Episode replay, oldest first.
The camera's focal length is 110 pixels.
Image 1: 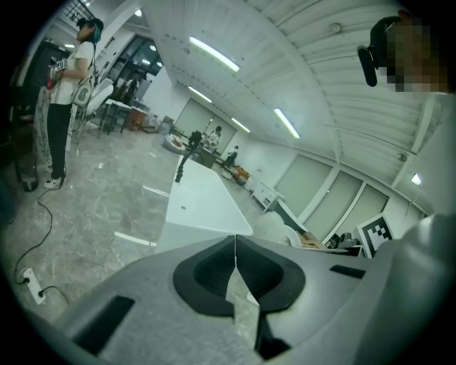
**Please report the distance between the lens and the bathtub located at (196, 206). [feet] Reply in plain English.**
It's roughly 4.9 ft from the lens.

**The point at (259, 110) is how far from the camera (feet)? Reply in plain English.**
It's roughly 10.9 ft from the lens.

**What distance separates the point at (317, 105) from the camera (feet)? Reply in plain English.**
I'd say 5.2 ft.

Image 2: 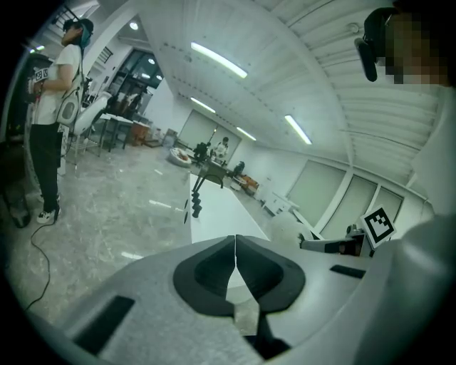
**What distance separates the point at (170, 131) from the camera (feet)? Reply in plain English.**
Roughly 16.0 ft from the viewpoint.

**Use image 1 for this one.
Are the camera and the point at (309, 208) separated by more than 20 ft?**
no

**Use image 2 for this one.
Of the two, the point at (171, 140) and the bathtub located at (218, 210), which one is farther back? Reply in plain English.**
The farther one is the point at (171, 140).

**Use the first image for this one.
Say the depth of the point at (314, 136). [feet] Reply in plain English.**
8.6 ft or so.

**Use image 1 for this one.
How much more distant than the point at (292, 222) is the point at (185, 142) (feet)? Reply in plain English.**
Around 7.6 ft deeper.

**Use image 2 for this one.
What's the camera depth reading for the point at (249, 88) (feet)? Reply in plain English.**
I'd estimate 7.4 ft.

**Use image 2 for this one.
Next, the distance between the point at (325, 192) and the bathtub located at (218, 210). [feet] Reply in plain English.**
About 11.9 ft, straight-line.

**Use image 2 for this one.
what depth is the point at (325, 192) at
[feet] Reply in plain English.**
Roughly 9.3 ft.

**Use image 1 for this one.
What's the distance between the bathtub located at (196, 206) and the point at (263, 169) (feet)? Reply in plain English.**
Around 13.6 ft.

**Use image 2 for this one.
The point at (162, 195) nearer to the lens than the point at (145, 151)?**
yes

